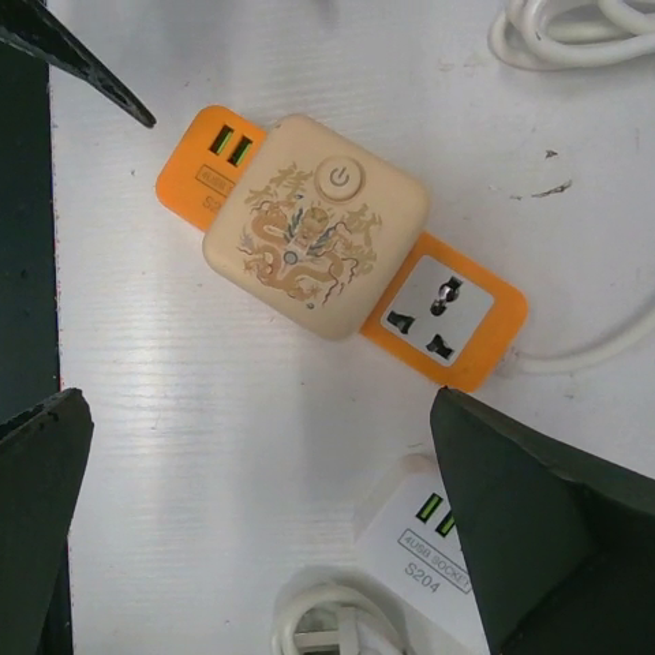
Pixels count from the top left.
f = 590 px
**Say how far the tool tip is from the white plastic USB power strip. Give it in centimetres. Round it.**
approx. 13 centimetres

